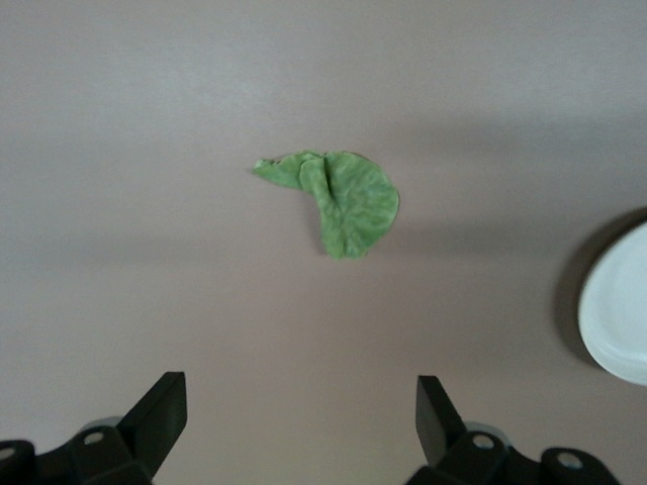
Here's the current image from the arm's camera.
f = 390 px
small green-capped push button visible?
no

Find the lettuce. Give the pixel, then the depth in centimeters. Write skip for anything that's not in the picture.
(x=349, y=202), 39.4 cm

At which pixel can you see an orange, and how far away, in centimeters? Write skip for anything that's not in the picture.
skip

